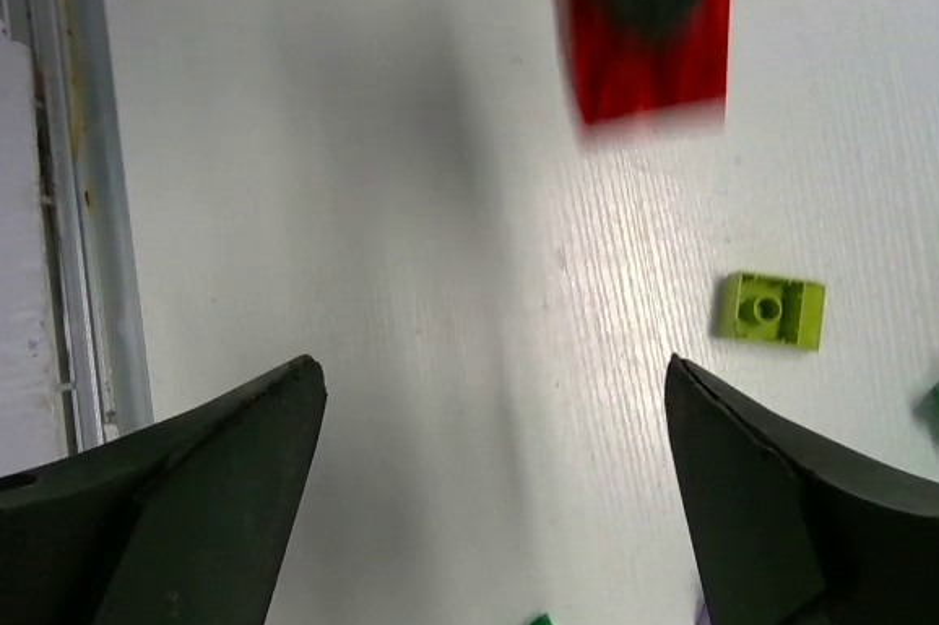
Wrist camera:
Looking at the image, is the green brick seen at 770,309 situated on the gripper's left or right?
right
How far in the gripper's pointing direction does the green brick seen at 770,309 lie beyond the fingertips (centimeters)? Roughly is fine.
10 cm
